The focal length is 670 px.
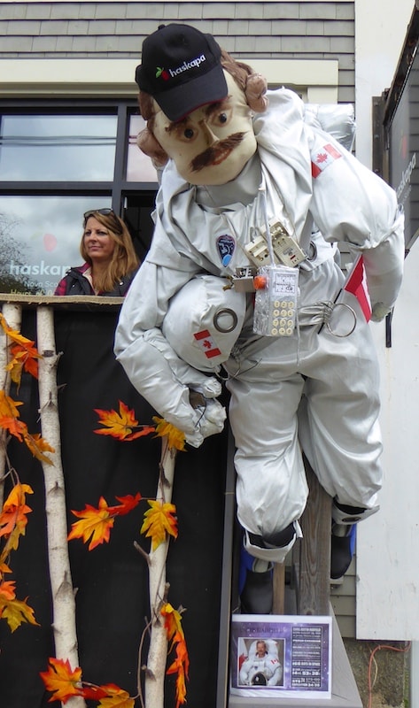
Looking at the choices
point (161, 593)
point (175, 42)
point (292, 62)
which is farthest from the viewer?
point (292, 62)

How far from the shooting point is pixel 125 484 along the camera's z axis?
257 centimetres

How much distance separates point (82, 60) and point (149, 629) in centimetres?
355

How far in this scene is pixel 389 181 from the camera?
3812 millimetres

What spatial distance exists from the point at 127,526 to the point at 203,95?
5.12 feet

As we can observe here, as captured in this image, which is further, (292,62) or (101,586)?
(292,62)

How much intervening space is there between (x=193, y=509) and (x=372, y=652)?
1.71 m

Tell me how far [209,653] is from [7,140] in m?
3.64

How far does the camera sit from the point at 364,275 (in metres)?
2.33

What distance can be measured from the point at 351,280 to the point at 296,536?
3.08 ft

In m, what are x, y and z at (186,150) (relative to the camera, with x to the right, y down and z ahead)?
(-0.07, -0.65, 2.14)

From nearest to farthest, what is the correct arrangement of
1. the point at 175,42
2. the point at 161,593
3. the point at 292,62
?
1. the point at 175,42
2. the point at 161,593
3. the point at 292,62

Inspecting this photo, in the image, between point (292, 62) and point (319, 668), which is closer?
point (319, 668)

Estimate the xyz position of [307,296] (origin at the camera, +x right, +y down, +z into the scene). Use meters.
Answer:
(0.34, -0.20, 2.32)

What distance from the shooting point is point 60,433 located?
103 inches

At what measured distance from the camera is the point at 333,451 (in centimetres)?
241

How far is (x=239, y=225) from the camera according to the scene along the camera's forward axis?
7.20 ft

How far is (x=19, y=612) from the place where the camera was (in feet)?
7.93

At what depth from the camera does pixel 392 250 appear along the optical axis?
2.12 m

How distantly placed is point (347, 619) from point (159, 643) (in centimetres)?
160

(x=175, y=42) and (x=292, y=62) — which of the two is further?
(x=292, y=62)

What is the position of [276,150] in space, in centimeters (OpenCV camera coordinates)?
(22, -67, 220)

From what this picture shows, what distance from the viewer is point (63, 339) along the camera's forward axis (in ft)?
8.84
